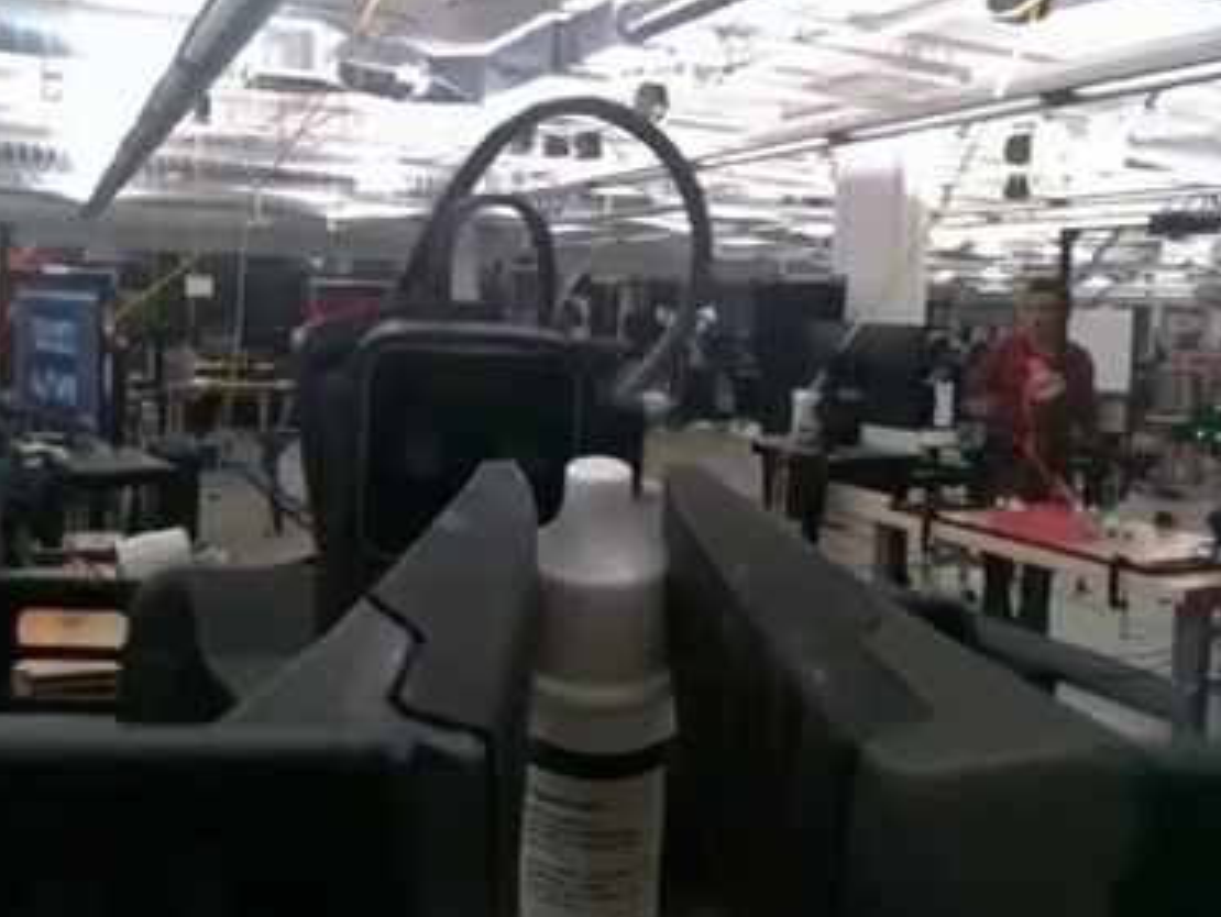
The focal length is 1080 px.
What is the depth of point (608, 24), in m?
4.814
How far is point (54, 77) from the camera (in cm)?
503.8
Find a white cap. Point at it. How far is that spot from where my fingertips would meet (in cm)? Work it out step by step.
Where the fingertips would meet: at (581, 547), depth ≈ 10.9 cm
White cap: at (598, 545), depth ≈ 9.8 cm
Ahead = object depth − fingertip depth = 9.8 − 10.9 = -1.1 cm
Right of the fingertips ≈ 0.1 cm
Down from the fingertips ≈ -0.2 cm
Total distance = √(ahead² + right² + down²) = √((-1.1)² + 0.1² + (-0.2)²) = 1.1 cm
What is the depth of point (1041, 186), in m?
4.870
